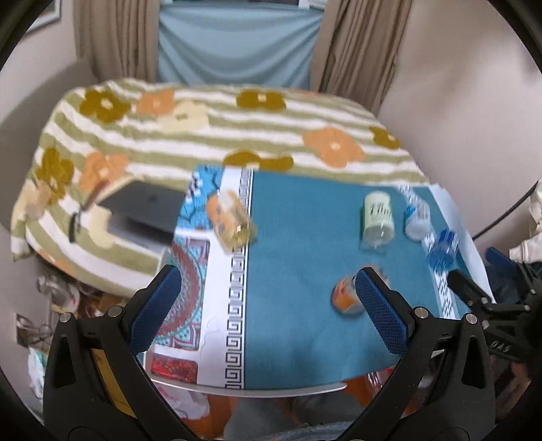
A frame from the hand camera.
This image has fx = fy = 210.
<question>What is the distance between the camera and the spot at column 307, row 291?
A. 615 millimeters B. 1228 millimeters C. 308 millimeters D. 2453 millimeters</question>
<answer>C. 308 millimeters</answer>
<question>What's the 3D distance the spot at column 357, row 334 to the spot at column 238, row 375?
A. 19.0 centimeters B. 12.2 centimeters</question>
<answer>A. 19.0 centimeters</answer>
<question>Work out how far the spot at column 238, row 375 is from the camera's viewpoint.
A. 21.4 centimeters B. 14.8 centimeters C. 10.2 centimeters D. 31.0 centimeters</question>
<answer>A. 21.4 centimeters</answer>
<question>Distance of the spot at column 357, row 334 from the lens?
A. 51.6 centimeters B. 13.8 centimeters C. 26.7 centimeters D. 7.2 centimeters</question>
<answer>C. 26.7 centimeters</answer>
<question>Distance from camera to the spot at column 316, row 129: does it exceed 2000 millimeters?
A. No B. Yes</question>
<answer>A. No</answer>
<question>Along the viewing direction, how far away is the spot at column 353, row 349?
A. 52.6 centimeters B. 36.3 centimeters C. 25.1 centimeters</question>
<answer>C. 25.1 centimeters</answer>
